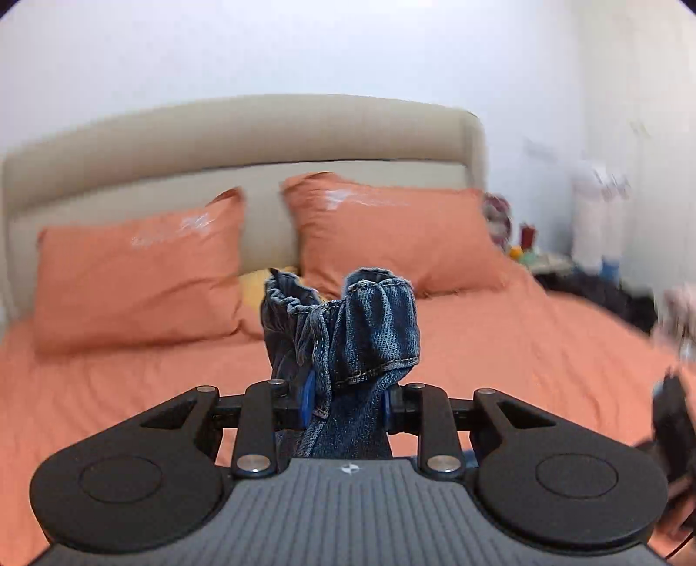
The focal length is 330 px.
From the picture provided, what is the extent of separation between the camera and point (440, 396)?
92 millimetres

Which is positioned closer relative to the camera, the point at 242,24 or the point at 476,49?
the point at 242,24

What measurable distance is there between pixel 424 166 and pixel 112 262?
1.03 metres

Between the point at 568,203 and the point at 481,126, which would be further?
the point at 568,203

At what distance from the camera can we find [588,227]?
1.15m

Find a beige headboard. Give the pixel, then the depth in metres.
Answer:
(244, 134), 0.834 metres

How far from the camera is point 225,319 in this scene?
684 mm

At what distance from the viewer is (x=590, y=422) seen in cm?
37.9

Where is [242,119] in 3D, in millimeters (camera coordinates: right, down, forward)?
(-312, -506, 818)

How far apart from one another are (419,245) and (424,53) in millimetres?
826

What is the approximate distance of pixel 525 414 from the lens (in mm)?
76

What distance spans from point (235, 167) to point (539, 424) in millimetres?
969

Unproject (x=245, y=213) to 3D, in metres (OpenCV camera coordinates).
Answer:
(-0.291, -0.220, 0.870)

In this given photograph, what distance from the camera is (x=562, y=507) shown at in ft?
0.13

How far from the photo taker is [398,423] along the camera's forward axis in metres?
0.10

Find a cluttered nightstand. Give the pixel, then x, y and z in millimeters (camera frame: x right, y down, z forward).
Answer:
[543,257], at (869, -145, 1214)

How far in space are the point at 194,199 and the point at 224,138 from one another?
0.20 meters

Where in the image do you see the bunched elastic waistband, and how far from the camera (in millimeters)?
(369, 322), 132 millimeters

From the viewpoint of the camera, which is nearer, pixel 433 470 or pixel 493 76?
pixel 433 470

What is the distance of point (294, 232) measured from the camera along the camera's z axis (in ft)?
3.04
